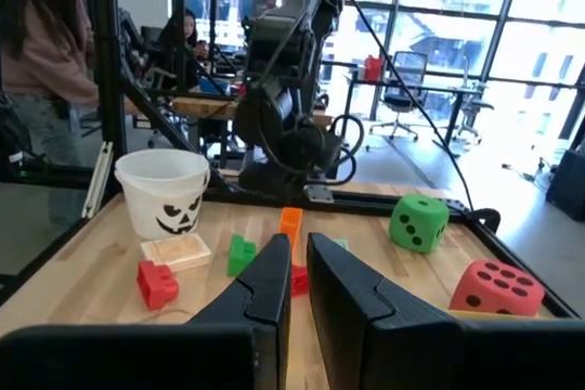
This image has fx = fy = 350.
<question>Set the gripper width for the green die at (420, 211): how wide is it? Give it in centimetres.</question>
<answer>The green die at (420, 211): about 8.9 centimetres.</answer>
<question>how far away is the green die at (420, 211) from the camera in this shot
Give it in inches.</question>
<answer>It's about 23.4 inches away.</answer>
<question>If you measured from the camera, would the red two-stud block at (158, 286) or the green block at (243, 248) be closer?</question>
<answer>That would be the red two-stud block.</answer>
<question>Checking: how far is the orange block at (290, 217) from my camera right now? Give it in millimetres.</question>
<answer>The orange block at (290, 217) sits about 592 millimetres away.</answer>
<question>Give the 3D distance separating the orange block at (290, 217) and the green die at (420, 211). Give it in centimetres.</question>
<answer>Roughly 22.0 centimetres in a straight line.</answer>
